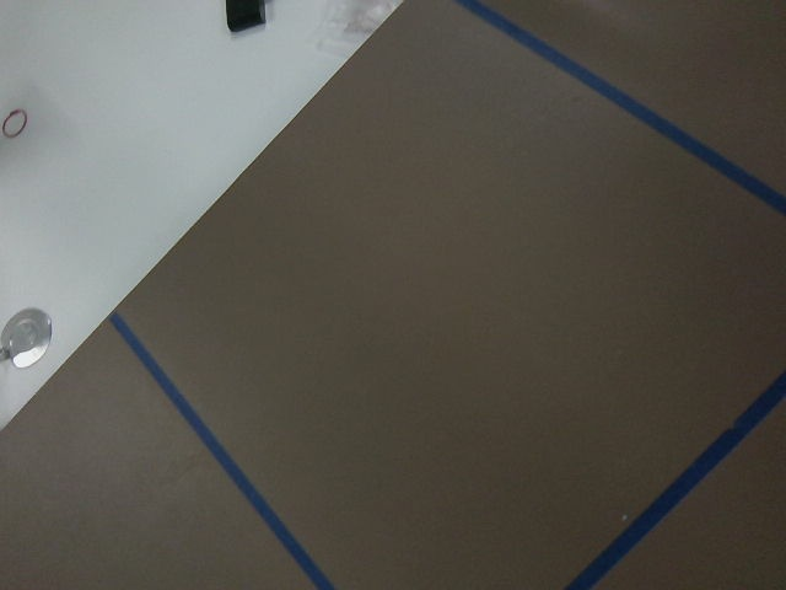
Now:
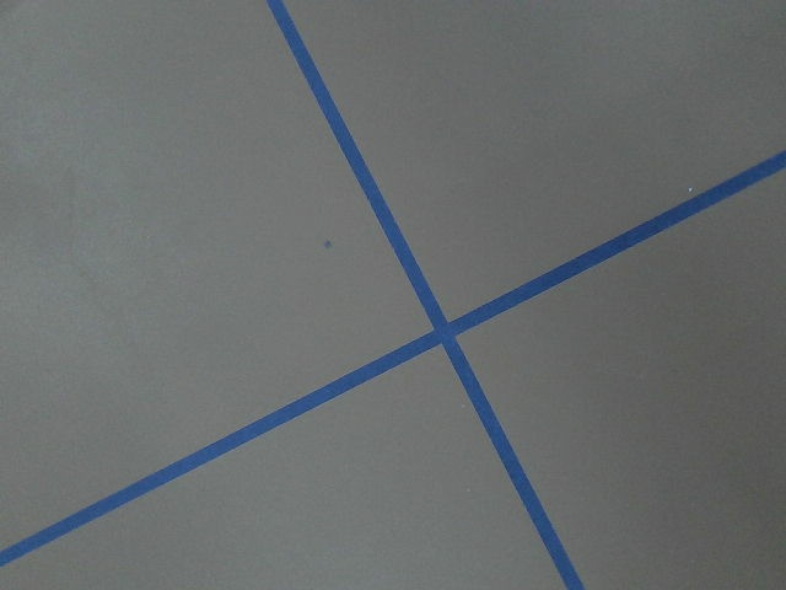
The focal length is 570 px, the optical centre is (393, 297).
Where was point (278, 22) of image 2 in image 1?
[204, 447]
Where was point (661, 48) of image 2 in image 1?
[543, 385]
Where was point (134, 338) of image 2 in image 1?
out of view
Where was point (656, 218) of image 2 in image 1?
[599, 559]
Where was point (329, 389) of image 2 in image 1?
out of view
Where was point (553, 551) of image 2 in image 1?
out of view
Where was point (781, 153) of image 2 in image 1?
[697, 459]
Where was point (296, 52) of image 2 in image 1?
[225, 471]
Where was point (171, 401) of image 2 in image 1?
out of view
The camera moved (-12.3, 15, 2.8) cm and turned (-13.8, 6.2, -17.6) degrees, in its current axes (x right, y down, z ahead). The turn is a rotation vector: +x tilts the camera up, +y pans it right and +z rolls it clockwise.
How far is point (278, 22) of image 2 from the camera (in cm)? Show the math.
Same point in image 1: (204, 447)
Lens distortion: small
Without the rotation = (204, 447) rotated by (13.8, -6.2, 17.6) degrees = (121, 237)
Disparity in y = 237 − 22 = 215 px
Pixels from centre = 237 − 297 = -60 px
Depth = (focal length × move down − pixels from centre × move ahead) ÷ disparity = (570 × 15 − (-60) × 2.8) ÷ 215 = (8550 − (-168)) ÷ 215 = 8718 ÷ 215 = 40.5 cm
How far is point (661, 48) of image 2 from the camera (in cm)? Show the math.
Same point in image 1: (543, 385)
Lens distortion: small
Without the rotation = (543, 385) rotated by (13.8, -6.2, 17.6) degrees = (466, 279)
Disparity in y = 279 − 48 = 231 px
Pixels from centre = 279 − 297 = -18 px
Depth = (focal length × move down − pixels from centre × move ahead) ÷ disparity = (570 × 15 − (-18) × 2.8) ÷ 231 = (8550 − (-50.4)) ÷ 231 = 8600.4 ÷ 231 = 37.2 cm
